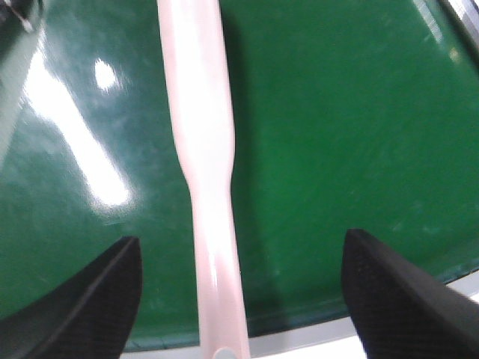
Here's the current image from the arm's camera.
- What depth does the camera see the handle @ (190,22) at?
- 22.9 cm or so.
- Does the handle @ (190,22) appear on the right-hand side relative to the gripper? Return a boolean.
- false
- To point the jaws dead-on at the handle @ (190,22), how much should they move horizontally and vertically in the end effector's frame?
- You'd move 2.9 cm to the left and 7.2 cm up.
